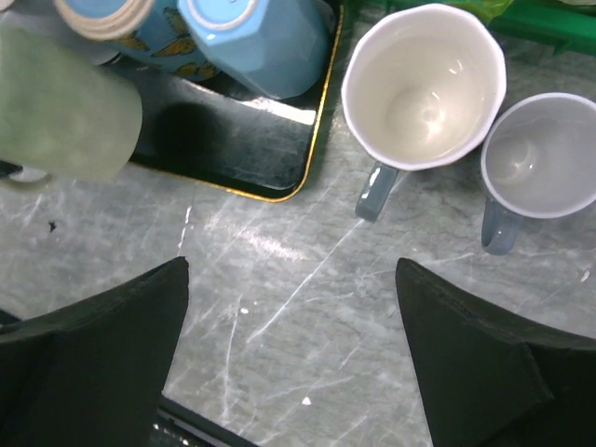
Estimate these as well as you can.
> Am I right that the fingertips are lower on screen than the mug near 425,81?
yes
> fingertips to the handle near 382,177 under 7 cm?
no
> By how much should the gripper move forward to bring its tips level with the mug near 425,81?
16.4 cm
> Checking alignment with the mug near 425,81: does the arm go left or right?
right
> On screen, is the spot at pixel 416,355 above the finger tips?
no
